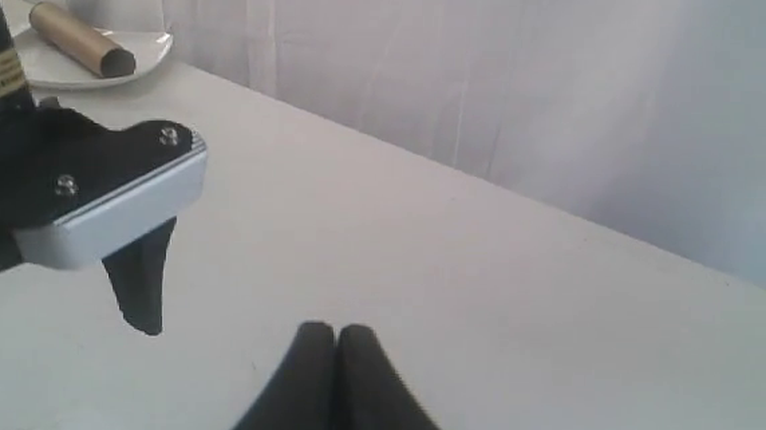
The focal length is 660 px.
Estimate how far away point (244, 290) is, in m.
0.551
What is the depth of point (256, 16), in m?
0.844
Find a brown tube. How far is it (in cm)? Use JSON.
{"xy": [77, 39], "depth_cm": 86.4}
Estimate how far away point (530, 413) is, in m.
0.467
